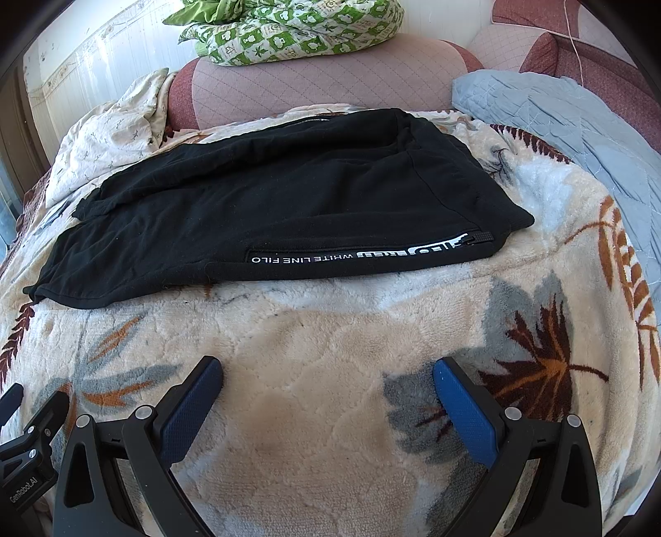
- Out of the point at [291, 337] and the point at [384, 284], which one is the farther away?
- The point at [384, 284]
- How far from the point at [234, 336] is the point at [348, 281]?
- 66 millimetres
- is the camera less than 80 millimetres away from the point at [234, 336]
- Nope
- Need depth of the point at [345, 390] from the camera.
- 100 millimetres
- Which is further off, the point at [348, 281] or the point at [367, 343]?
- The point at [348, 281]
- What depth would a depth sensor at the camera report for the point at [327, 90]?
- 409 millimetres
